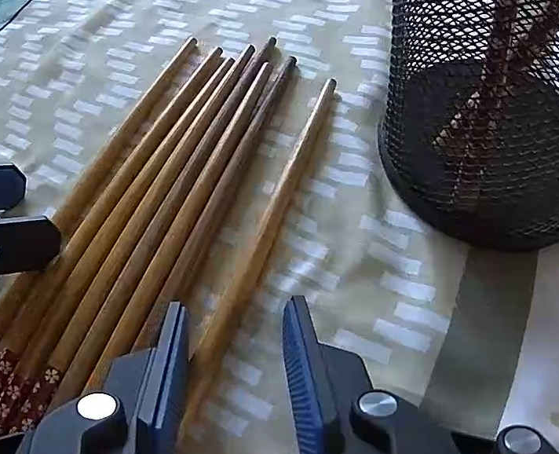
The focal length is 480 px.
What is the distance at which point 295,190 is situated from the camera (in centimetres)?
15.6

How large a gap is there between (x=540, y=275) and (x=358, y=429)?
0.274 ft

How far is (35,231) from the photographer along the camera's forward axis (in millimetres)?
133

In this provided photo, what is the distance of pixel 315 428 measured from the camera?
80 millimetres

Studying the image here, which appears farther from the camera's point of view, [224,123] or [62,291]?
[224,123]

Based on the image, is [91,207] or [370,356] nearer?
[370,356]

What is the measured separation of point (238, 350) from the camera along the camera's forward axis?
13.0 cm

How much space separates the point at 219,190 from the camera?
0.504 ft

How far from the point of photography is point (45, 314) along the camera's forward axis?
0.443ft

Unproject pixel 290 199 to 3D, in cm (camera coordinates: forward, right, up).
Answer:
(15.4, 0.4, 0.9)

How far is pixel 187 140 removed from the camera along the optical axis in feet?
0.55

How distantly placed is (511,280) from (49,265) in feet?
0.47

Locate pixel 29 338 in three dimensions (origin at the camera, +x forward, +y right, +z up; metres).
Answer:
(0.131, -0.075, -0.035)

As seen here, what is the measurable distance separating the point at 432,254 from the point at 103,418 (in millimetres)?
102

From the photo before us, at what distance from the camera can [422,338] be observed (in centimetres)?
12.5

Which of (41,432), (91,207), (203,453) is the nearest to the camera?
(41,432)

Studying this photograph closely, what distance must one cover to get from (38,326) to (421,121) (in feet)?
0.42

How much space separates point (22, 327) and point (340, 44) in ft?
0.54

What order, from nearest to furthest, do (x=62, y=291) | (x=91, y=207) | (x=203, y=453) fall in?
(x=203, y=453) < (x=62, y=291) < (x=91, y=207)

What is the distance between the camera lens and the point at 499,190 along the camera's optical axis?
120mm

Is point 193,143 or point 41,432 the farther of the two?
point 193,143

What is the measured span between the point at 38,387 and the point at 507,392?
5.12 inches

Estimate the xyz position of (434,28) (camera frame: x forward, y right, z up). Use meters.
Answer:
(0.098, 0.036, 0.044)
